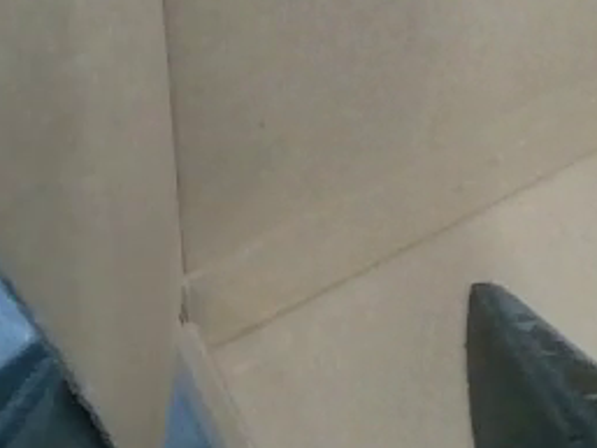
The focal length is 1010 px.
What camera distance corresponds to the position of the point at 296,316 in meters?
0.285

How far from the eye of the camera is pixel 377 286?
292 millimetres

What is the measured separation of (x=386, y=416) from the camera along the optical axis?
0.281 m

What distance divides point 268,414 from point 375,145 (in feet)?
0.317

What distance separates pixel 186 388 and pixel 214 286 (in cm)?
4.0

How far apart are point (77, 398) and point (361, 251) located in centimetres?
16.6

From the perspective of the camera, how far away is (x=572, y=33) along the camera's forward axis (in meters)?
0.217

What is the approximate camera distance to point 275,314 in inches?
11.15

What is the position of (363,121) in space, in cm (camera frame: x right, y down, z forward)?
(1.3, -2.0, 20.0)

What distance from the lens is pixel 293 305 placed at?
0.283 meters

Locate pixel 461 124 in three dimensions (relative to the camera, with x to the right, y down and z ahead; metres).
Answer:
(0.037, -0.023, 0.229)

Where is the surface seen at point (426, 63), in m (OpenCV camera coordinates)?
(0.024, -0.030, 0.190)

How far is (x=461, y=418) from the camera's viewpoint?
0.929 feet

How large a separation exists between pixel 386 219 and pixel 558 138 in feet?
0.188

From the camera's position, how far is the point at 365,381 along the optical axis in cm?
28.3

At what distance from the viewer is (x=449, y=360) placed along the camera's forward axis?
28.8cm
